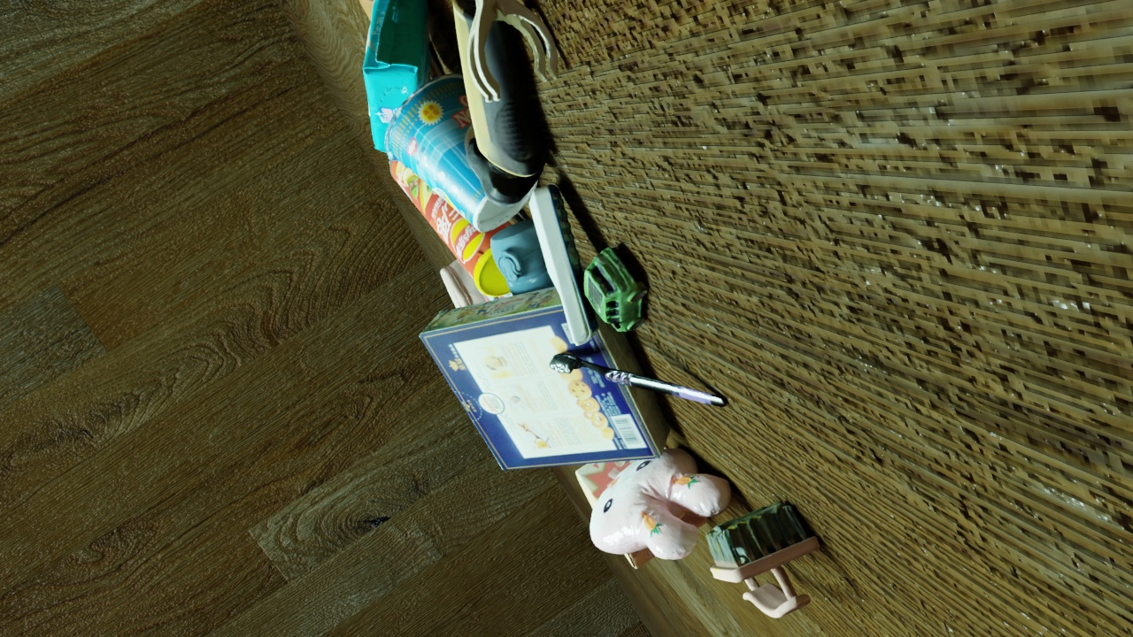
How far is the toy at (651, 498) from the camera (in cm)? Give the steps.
Edge pixels: (593, 505), (729, 504)
True span across the line of sight ≈ 12.2 cm
Span in the image = √((729 - 593)² + (505 - 504)²) = 136 px
Focal length ≈ 810 px
Depth = focal length × true span / span in the image = 810 × 12.2 / 136 = 72.7 cm
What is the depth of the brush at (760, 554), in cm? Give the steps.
Edge pixels: (776, 502), (775, 618)
True span across the line of sight ≈ 8.7 cm
Span in the image = √((776 - 775)² + (618 - 502)²) = 116 px
Depth = focal length × true span / span in the image = 810 × 8.7 / 116 = 60.7 cm
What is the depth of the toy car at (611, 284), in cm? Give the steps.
Edge pixels: (590, 263), (640, 323)
True span across the line of sight ≈ 5.9 cm
Span in the image = √((640 - 590)² + (323 - 263)²) = 78 px
Depth = focal length × true span / span in the image = 810 × 5.9 / 78 = 61.3 cm
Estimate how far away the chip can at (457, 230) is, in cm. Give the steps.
Edge pixels: (395, 160), (498, 297)
True span across the line of sight ≈ 18.8 cm
Span in the image = √((498 - 395)² + (297 - 160)²) = 171 px
Depth = focal length × true span / span in the image = 810 × 18.8 / 171 = 89.1 cm
